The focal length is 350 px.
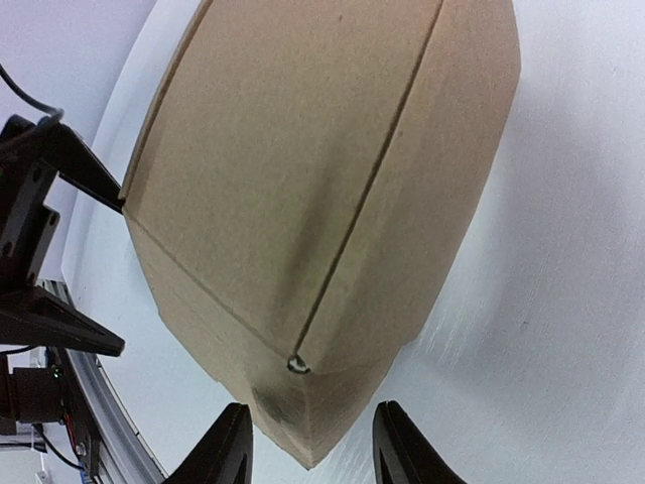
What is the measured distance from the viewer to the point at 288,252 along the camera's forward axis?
6.8 cm

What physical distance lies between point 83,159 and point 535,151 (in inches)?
7.16

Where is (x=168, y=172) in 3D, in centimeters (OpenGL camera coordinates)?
(-4.6, 2.2, -10.1)

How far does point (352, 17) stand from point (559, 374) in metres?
0.111

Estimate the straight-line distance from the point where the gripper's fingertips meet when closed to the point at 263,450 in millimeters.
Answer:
71

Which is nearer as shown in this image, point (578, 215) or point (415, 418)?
point (578, 215)

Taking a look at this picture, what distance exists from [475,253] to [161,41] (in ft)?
1.223

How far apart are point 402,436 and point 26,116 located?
50.7cm

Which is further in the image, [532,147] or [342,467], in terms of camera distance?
[342,467]

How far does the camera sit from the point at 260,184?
0.075 meters

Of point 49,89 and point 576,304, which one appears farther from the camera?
point 49,89

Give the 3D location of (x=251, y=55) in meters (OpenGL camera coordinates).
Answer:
(-0.017, 0.051, -0.084)

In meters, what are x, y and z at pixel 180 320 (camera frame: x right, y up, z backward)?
(-0.051, -0.030, -0.123)

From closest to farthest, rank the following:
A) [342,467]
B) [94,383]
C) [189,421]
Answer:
[342,467] → [189,421] → [94,383]

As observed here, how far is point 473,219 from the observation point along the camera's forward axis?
105 mm

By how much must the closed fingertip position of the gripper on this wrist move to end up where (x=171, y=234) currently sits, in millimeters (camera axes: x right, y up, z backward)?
(-41, 55, -2)

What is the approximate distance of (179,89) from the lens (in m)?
0.104

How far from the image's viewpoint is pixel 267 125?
0.251 ft

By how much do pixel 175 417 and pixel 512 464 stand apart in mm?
188

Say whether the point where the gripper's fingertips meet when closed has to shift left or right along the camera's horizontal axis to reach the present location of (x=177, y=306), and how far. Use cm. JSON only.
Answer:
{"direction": "left", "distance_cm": 4.9}

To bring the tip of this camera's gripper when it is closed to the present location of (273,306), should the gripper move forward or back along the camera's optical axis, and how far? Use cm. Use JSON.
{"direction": "back", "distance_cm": 2.4}

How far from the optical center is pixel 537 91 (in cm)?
9.5

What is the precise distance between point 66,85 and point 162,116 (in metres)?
0.398

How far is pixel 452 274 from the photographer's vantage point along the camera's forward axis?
10.7 cm

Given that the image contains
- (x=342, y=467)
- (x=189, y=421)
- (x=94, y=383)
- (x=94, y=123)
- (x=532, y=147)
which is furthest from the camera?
(x=94, y=123)

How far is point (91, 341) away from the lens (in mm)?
144

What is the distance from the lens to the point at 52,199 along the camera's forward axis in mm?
381
